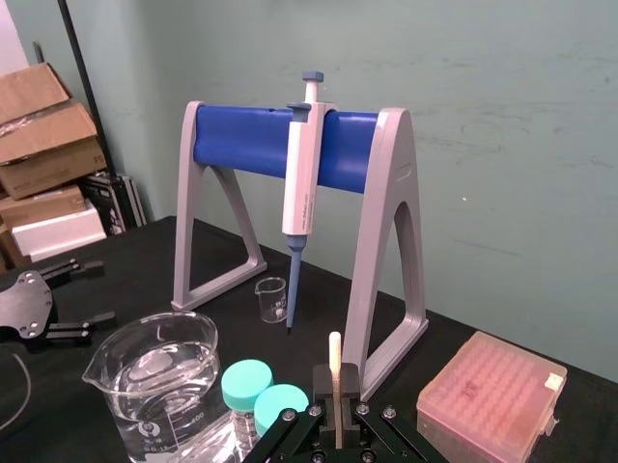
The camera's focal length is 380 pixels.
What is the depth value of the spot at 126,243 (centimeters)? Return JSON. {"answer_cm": 76.0}
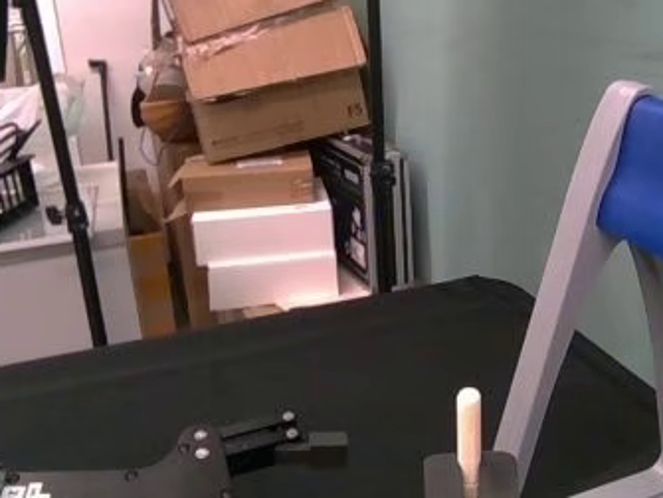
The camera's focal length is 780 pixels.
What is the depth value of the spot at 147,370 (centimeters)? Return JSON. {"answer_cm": 69.5}
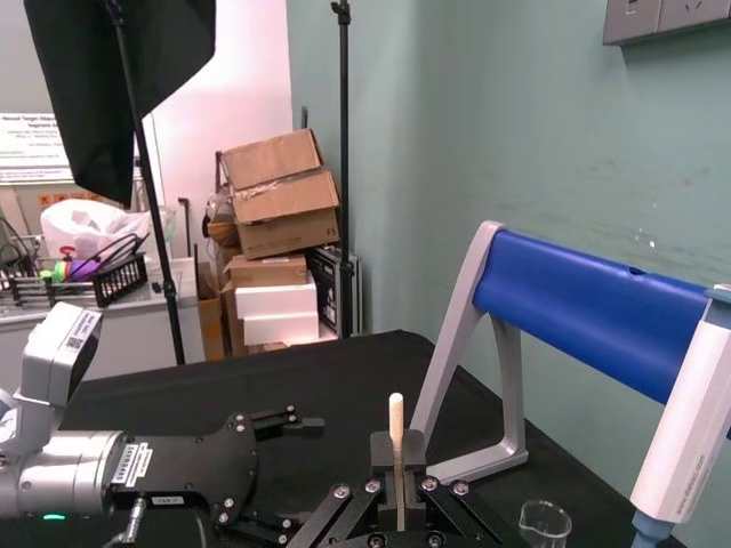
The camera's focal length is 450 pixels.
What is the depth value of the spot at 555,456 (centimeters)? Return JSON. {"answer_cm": 51.2}
